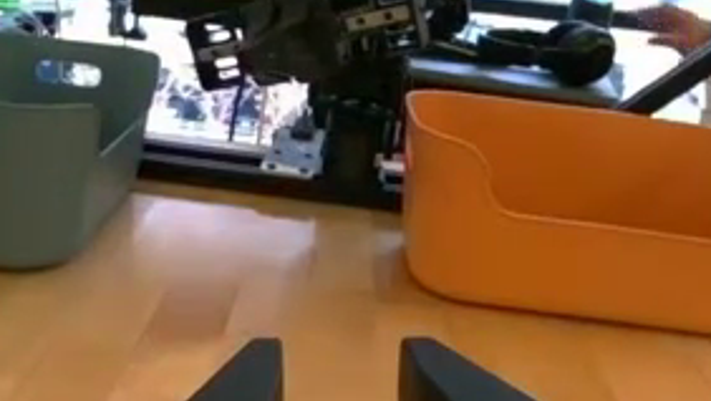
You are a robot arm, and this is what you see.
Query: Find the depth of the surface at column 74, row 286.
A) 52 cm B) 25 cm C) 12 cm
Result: A
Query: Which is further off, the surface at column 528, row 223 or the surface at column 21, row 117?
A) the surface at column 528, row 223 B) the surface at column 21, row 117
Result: A
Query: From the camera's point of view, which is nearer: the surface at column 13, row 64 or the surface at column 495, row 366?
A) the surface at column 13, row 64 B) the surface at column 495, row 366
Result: B
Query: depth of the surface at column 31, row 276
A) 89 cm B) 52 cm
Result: B
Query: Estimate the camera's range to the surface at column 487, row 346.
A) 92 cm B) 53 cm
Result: B
